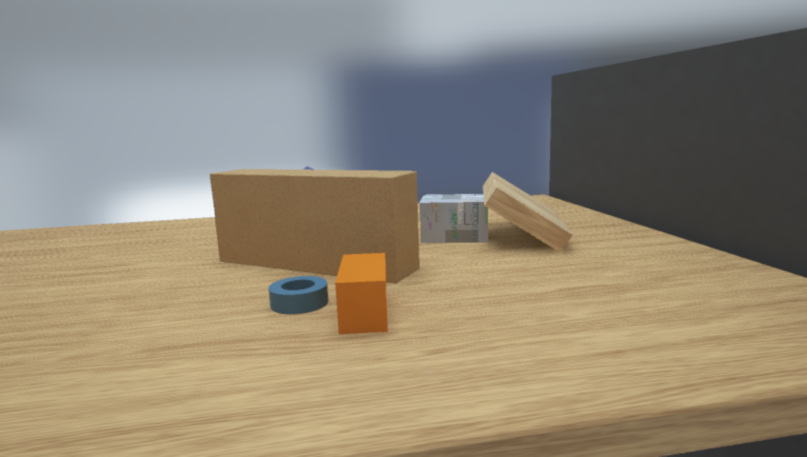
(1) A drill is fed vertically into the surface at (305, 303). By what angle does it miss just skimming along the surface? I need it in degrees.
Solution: 0
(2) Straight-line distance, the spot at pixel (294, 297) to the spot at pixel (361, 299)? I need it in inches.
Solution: 3.2
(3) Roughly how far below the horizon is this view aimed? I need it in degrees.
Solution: 12
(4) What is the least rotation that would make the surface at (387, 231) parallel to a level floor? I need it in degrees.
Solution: 90
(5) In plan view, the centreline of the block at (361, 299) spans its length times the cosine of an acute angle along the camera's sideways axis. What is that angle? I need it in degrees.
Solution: 88
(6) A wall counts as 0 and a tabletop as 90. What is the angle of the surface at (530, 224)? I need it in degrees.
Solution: 0
